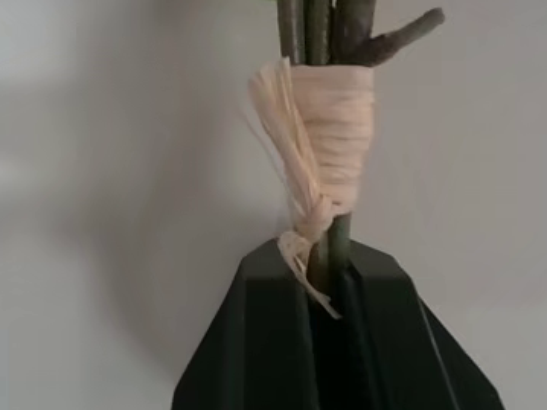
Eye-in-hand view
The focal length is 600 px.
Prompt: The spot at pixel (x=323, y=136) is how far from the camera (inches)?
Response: 3.2 inches

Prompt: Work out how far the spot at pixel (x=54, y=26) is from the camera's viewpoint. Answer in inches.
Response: 4.1 inches

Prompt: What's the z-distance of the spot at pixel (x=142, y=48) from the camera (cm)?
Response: 10.4 centimetres

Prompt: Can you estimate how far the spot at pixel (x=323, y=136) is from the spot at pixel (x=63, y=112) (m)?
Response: 0.051 metres

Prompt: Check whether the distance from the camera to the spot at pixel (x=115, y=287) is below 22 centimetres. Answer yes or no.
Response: yes

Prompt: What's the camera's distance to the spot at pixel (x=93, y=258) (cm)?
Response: 11.0 centimetres

